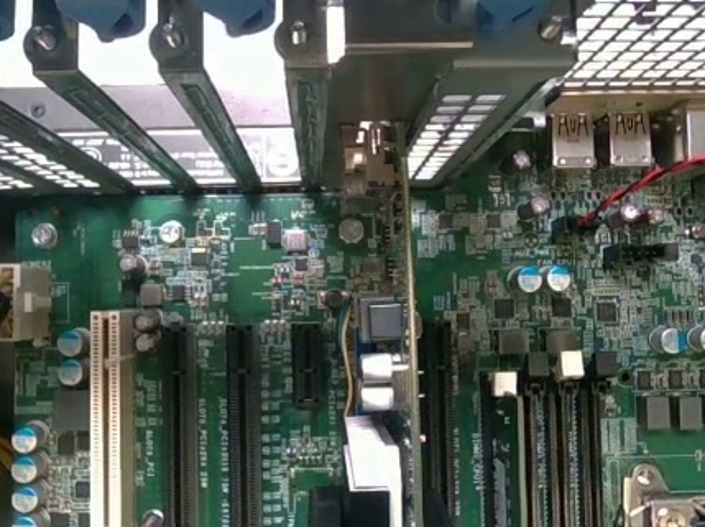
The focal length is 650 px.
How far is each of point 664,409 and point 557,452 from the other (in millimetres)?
37

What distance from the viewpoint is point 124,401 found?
7.74 inches

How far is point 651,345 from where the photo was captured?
21.4 cm

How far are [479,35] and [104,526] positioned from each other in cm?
17.3

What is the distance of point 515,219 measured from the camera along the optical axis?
0.708 feet

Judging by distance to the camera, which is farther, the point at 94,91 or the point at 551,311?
the point at 551,311

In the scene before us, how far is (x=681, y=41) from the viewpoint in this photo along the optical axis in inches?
5.92

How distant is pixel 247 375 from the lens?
20.7cm

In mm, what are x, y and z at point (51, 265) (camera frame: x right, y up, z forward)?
(-98, -1, 207)

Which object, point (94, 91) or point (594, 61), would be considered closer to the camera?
point (94, 91)

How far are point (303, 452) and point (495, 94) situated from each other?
5.27 inches

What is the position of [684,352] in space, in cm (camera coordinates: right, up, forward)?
(10.8, -2.9, 21.4)

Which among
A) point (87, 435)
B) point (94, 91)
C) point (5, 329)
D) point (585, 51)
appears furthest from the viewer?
point (87, 435)

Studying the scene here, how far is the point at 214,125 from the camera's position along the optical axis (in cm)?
13.6

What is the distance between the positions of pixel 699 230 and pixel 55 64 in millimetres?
201

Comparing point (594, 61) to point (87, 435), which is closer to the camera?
point (594, 61)

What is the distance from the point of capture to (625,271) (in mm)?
216

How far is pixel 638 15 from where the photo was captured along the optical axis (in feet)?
0.444

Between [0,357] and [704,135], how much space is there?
22.5 cm

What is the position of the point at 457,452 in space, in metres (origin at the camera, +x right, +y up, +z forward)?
(0.034, -0.061, 0.209)

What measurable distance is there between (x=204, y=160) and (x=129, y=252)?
0.046 meters

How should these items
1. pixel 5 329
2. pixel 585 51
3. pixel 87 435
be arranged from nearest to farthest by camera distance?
pixel 585 51 < pixel 5 329 < pixel 87 435

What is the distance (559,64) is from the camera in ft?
0.352
